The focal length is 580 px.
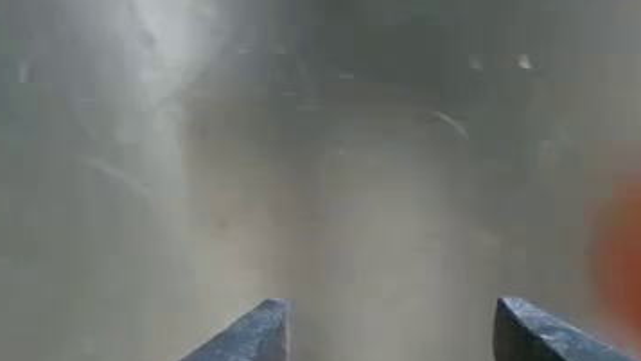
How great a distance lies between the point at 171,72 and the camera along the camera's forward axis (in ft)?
0.688

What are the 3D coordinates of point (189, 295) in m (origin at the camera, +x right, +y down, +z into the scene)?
(-0.051, 0.045, 0.227)

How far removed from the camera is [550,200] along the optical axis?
22.9 cm

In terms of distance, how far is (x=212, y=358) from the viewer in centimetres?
7.8

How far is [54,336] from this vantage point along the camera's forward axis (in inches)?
8.92

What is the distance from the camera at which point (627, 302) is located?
0.241 m

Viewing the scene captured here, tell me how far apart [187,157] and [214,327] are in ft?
0.225

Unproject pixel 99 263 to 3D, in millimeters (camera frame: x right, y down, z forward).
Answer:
(-83, 31, 222)

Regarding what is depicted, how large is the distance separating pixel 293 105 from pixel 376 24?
4.0cm

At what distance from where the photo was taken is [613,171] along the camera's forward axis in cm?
22.8

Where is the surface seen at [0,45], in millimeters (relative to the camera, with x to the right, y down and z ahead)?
(-106, -44, 204)

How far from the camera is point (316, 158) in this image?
0.219 meters

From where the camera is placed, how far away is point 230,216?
0.727 feet

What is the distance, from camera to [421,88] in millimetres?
216

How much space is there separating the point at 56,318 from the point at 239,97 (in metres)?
0.110

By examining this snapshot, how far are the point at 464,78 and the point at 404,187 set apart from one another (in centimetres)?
4.6

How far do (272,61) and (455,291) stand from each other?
115 mm
